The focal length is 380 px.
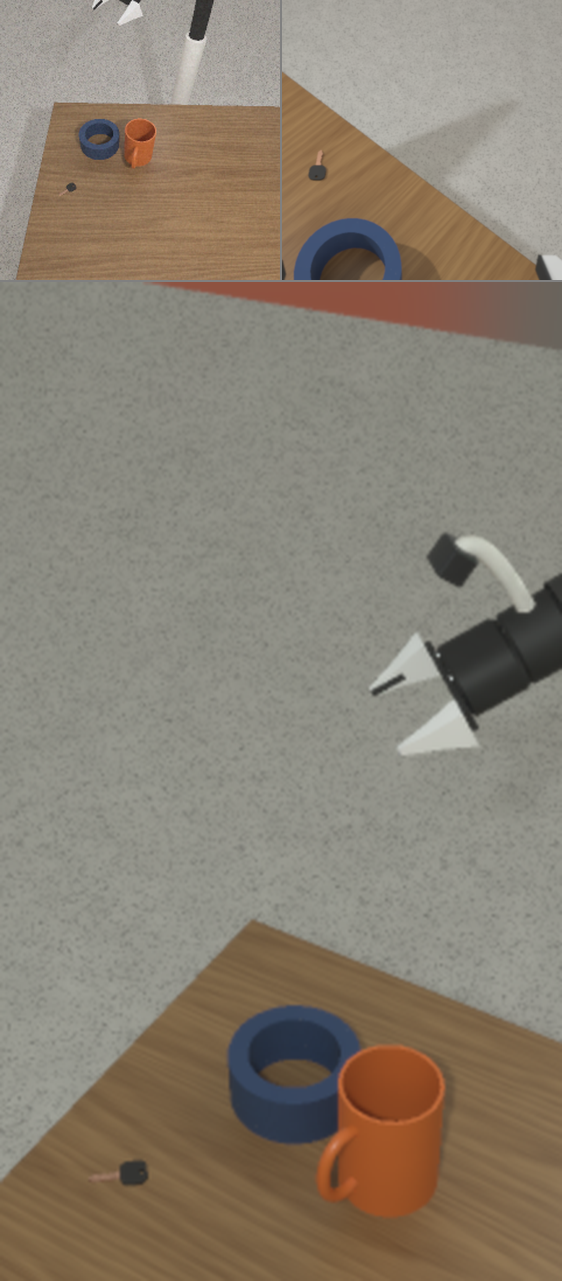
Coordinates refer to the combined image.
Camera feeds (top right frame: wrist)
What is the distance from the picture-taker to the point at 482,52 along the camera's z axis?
6.408 feet

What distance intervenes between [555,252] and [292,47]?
1538 millimetres

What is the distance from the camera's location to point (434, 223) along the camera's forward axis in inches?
18.31

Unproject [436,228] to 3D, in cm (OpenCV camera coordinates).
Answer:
(1.8, 10.8, 46.2)

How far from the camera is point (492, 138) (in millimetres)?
1636

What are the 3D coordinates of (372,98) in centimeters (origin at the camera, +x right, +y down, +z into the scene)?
(-22.7, -19.1, 175.4)

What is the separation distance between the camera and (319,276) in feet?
1.369

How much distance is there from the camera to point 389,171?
50.8 cm

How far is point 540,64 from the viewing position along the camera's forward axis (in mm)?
1909

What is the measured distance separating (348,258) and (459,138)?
1.231 meters

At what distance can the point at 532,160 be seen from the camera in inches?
62.05

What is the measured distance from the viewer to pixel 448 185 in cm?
149.6

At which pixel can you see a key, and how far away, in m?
(317,169), 0.502 m

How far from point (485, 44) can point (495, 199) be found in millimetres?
888
